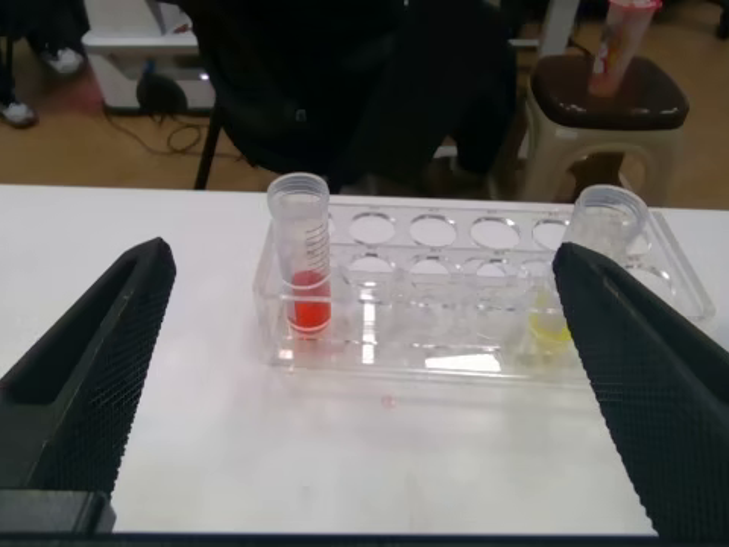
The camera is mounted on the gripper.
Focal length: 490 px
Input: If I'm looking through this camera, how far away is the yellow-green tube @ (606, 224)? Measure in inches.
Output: ~9.5 in
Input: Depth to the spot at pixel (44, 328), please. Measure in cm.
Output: ~33.2 cm
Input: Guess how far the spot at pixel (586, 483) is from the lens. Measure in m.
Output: ~0.268 m
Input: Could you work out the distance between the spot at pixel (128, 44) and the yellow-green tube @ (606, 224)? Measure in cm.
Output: ~196.9 cm
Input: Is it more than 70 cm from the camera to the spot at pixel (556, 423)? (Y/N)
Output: N
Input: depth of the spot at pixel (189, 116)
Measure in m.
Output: ~1.939 m
